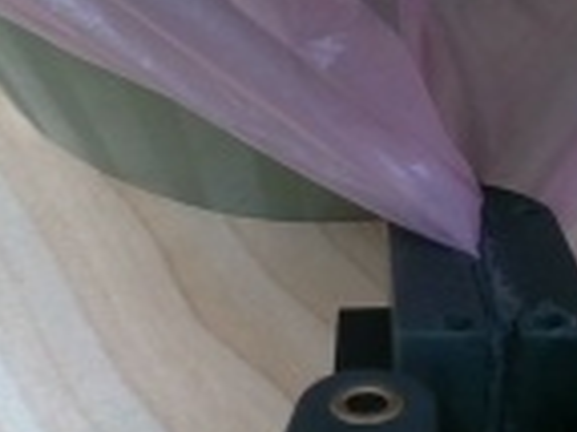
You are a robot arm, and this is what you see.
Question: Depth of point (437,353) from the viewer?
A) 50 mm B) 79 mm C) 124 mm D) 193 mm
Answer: B

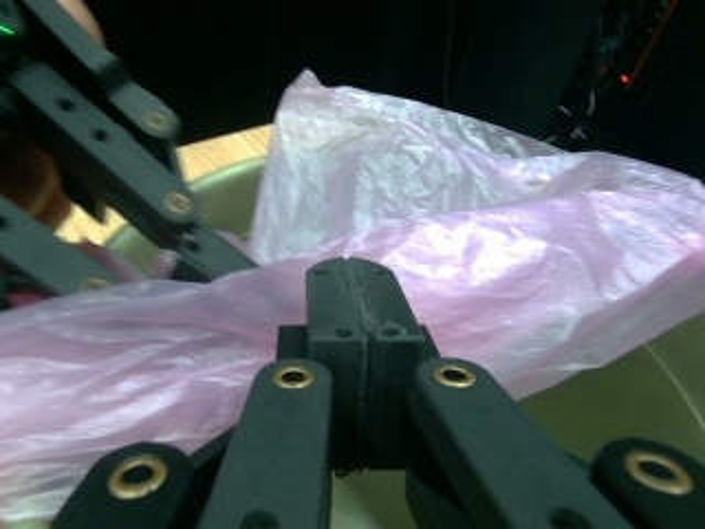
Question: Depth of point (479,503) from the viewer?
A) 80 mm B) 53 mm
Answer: B

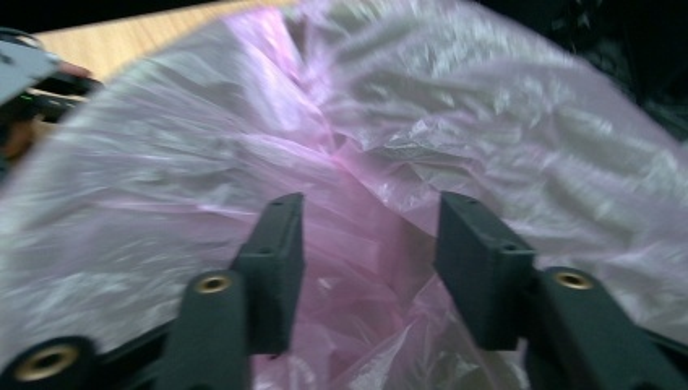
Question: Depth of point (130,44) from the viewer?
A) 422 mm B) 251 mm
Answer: A

